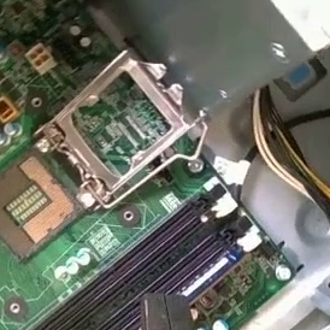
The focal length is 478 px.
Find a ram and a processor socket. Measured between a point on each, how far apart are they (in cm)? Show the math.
Ram: at (213, 271), depth ≈ 22.6 cm
Processor socket: at (28, 201), depth ≈ 24.2 cm
Offset across the image ≈ 9.7 cm
Depth offset = 24.2 − 22.6 = 1.6 cm
Straight-line distance = √(offset across the image² + depth offset²) = √(9.7² + 1.6²) = 9.8 cm
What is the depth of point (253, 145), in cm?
25.6
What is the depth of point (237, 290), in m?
0.247
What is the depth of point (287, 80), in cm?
25.7
